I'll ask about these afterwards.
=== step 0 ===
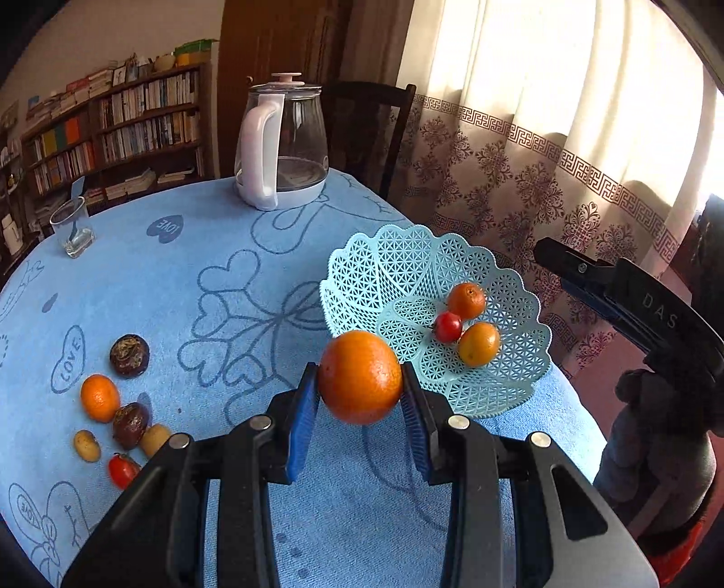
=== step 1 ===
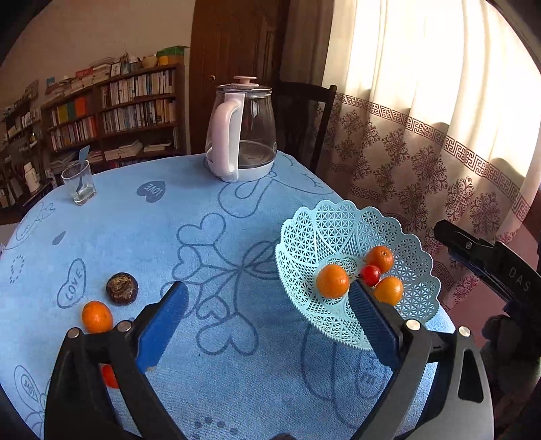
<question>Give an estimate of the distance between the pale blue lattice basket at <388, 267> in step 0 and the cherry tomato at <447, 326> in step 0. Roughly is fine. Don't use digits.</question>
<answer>Nine centimetres</answer>
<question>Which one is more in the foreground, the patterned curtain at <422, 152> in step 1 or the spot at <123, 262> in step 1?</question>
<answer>The spot at <123, 262> in step 1</answer>
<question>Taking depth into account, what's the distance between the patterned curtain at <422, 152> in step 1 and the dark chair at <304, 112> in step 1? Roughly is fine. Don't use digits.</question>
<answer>Seventy-six centimetres</answer>
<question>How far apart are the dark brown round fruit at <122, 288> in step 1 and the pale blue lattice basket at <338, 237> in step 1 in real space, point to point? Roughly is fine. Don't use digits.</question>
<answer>Twenty-nine centimetres</answer>
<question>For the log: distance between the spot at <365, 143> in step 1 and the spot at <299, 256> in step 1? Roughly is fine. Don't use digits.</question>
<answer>Seventy-seven centimetres</answer>
